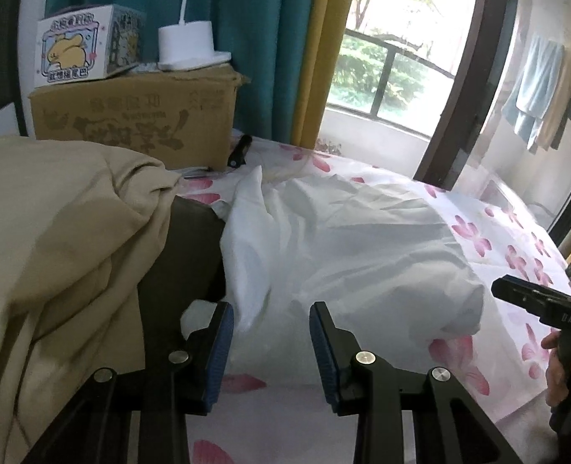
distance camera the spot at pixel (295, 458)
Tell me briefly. Around 11.7 cm.
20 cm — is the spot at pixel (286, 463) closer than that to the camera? Yes
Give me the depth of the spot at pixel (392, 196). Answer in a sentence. The spot at pixel (392, 196) sits about 25.4 cm away.
